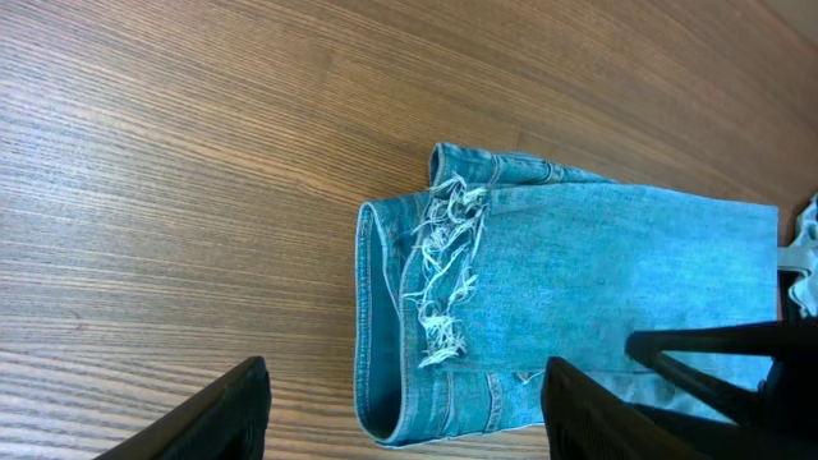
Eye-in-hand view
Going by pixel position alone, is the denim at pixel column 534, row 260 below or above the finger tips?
above
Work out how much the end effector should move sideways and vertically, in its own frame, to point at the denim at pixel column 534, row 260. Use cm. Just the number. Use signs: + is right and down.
(8.6, 7.1)
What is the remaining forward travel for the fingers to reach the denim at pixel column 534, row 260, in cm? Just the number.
17.6
